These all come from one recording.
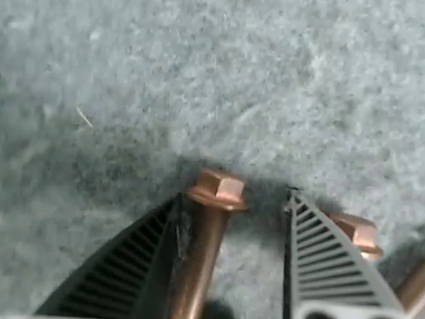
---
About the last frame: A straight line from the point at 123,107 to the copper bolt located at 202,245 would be 0.046 metres long.
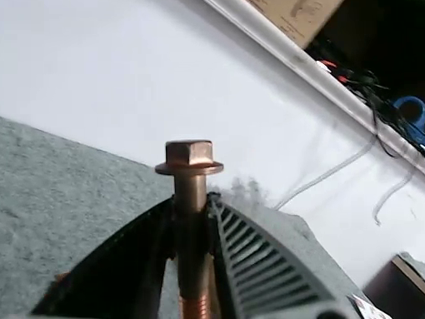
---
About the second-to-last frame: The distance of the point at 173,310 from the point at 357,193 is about 0.064 metres.
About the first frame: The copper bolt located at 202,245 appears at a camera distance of 0.106 metres.
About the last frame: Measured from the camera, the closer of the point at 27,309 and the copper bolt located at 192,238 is the copper bolt located at 192,238.
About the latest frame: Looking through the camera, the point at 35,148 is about 0.424 metres away.
